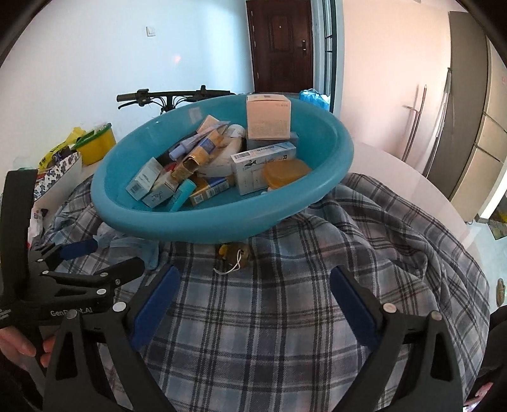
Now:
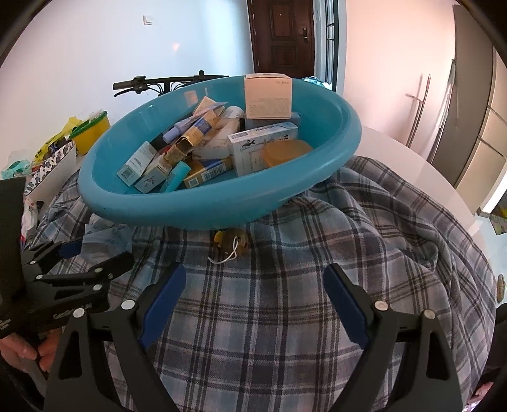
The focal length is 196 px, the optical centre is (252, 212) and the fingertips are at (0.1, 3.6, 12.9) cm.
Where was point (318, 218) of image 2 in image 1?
[314, 233]
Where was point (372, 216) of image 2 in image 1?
[365, 229]
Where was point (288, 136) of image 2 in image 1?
[287, 156]
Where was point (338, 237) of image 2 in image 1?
[332, 249]
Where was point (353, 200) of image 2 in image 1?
[347, 215]
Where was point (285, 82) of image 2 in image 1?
[284, 105]
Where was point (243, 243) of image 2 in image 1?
[246, 256]
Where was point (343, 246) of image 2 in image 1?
[336, 257]
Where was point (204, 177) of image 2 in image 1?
[209, 193]
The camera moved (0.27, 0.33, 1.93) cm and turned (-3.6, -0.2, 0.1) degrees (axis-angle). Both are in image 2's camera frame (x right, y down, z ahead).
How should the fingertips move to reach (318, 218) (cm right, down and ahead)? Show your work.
Match in image 1: (314, 233)
Lens distortion: small
Without the rotation = (314, 233) rotated by (3.6, 0.2, -0.1) degrees = (314, 221)
Parallax in x = 314 − 318 = -4 px, too small to triangulate
Depth by eye ≈ 17.7 cm
Right of the camera ≈ 6.3 cm
Down from the camera ≈ 0.6 cm
Offset = (right, down, depth) − fingertips = (6.3, 0.6, 17.7) − (0.1, 3.6, 12.9) = (6.2, -3.0, 4.8) cm
Would the fingertips close on that exact spot? no
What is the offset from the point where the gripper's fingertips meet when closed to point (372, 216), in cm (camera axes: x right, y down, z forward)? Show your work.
Match in image 1: (365, 229)
Lens distortion: too large to triangulate
Depth by eye ≈ 19.5 cm
Right of the camera ≈ 13.9 cm
Down from the camera ≈ 0.5 cm
Offset = (right, down, depth) − fingertips = (13.9, 0.5, 19.5) − (0.1, 3.6, 12.9) = (13.8, -3.1, 6.6) cm
Would the fingertips close on that exact spot? no
